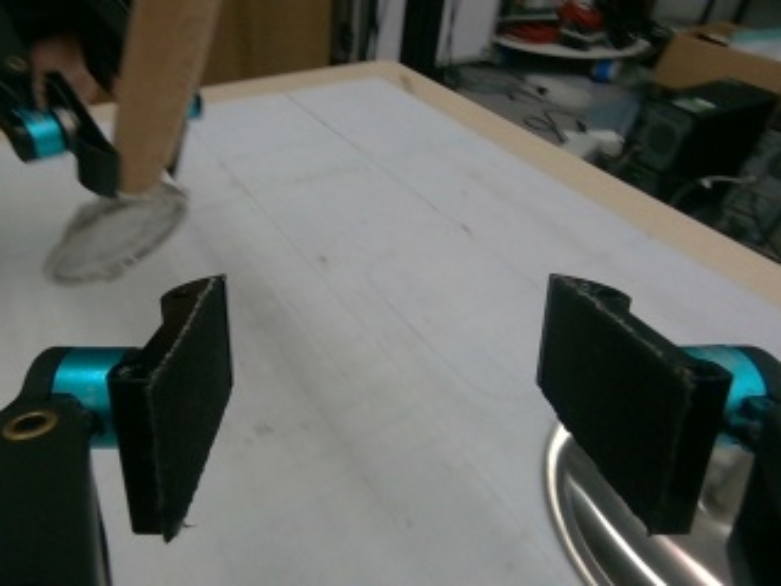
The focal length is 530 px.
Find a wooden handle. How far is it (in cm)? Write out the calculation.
Location: (179, 47)
Edge pixels: (119, 88), (189, 100)
Span in the image = sqrt((189 - 119)^2 + (100 - 88)^2) = 71 px
True span: about 2.0 cm
Distance from the camera = focal length * true span / span in the image = 530 * 2.0 / 71 = 14.9 cm
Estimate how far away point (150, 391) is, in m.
0.067
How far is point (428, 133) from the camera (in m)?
0.542
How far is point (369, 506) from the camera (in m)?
0.240
